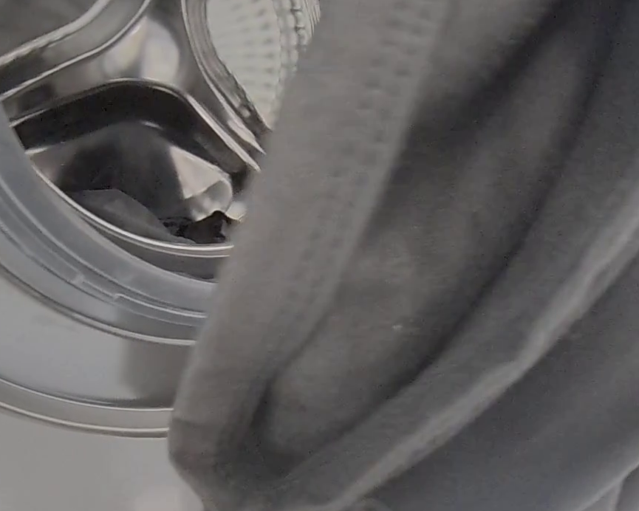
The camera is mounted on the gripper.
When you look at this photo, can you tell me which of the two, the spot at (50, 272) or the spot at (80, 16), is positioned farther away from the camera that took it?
The spot at (80, 16).
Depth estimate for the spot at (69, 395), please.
Approximately 15.4 cm.
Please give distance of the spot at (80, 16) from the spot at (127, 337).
Approximately 33.5 cm.
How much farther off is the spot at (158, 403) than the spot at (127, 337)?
Approximately 2.8 cm.
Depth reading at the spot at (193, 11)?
Approximately 36.3 cm.
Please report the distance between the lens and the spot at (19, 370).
Approximately 13.2 cm.
